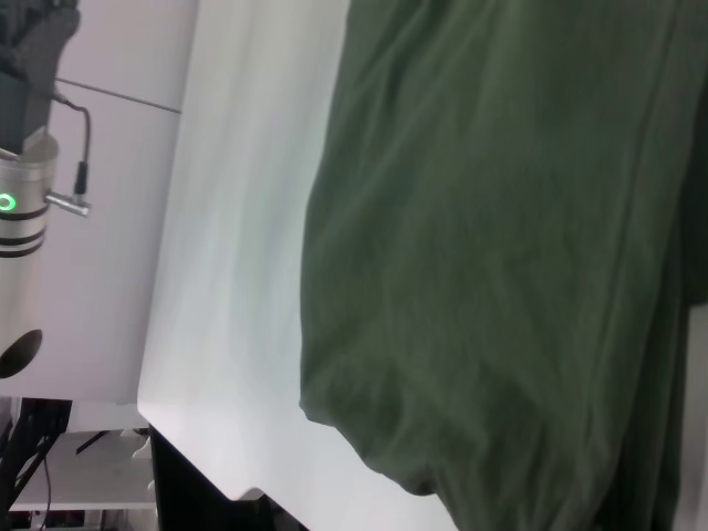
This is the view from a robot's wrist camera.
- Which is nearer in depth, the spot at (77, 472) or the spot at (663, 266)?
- the spot at (663, 266)
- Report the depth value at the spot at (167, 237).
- 873 millimeters
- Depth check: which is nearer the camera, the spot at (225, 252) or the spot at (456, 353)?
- the spot at (456, 353)
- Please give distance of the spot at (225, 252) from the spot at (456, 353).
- 414 millimeters
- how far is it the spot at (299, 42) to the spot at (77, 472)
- 3085 millimeters
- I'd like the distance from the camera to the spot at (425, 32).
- 298 millimeters
